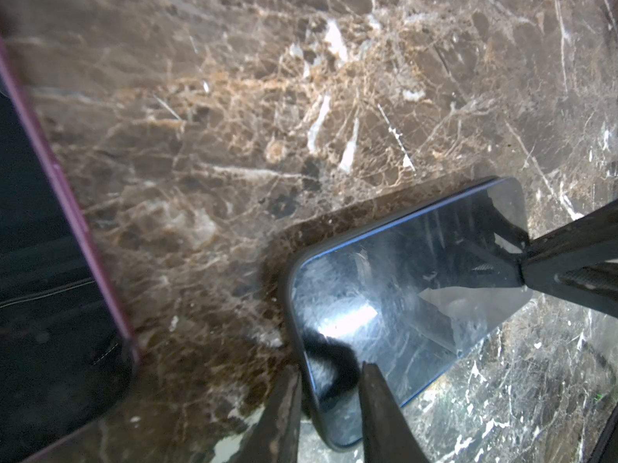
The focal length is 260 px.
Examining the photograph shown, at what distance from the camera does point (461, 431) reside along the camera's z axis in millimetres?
142

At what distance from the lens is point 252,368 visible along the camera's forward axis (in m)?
0.09

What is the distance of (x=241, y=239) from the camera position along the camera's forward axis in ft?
0.30

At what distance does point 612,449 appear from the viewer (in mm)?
227

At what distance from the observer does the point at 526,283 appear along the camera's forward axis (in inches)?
5.58

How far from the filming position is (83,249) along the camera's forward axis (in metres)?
0.07

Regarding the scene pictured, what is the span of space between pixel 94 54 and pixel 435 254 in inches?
5.20

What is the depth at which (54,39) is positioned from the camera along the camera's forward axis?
7.3cm

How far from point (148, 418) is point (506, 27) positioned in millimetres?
265

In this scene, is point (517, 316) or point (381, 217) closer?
point (381, 217)

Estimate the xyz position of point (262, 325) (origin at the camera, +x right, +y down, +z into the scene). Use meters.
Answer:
(-0.016, 0.031, 0.095)

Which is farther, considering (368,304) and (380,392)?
(368,304)

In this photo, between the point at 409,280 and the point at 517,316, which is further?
the point at 517,316

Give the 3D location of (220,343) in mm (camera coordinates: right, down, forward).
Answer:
(-29, 34, 89)

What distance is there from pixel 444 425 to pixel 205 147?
169 mm

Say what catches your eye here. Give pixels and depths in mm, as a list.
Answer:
- flat slab [29, 260]: 65 mm

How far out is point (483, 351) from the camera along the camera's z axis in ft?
0.50

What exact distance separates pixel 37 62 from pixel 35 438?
8.5cm
